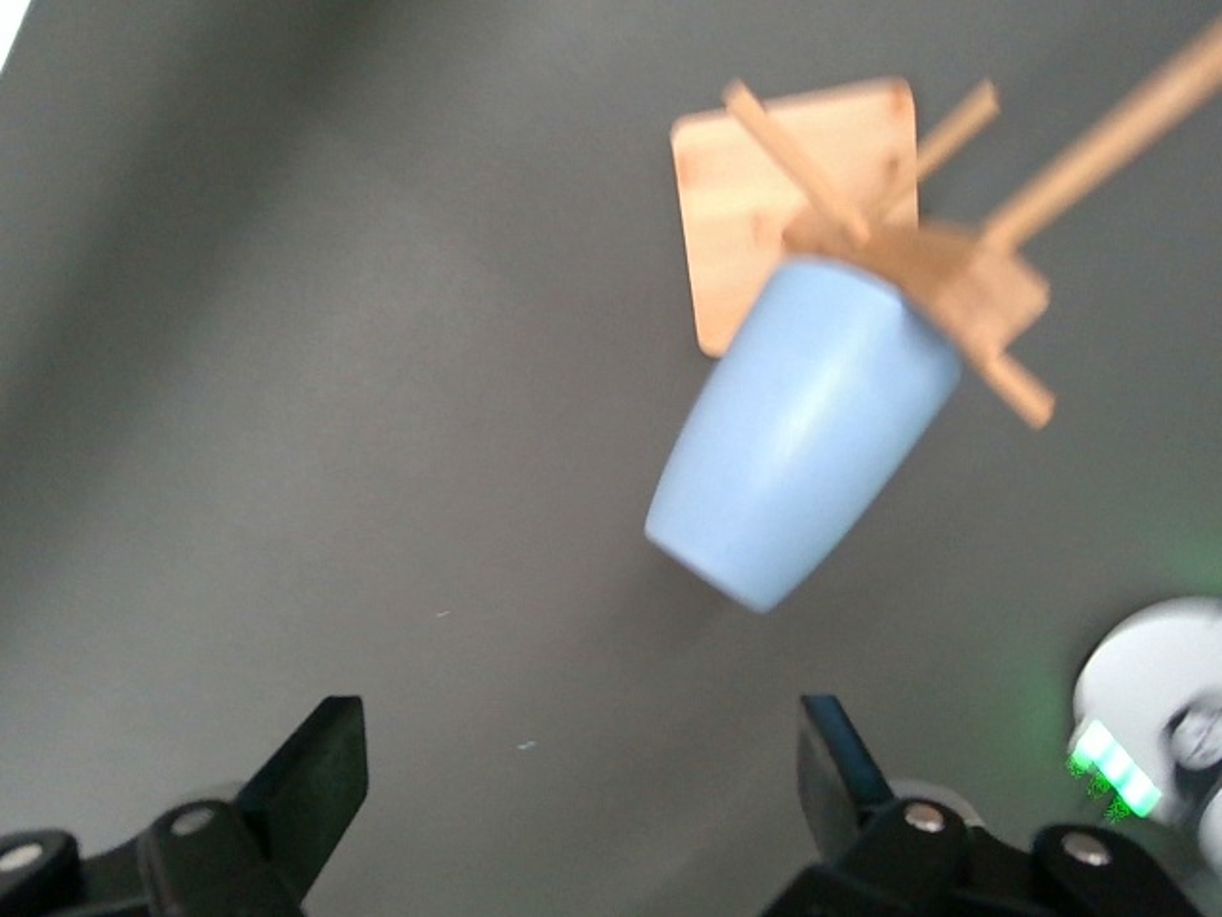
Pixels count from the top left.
The overall length of the cup works out to 11.0 cm.
Seen from the camera, the cup lies at a depth of 23.0 cm.
Edge to edge, the cup spans 6.9 cm.
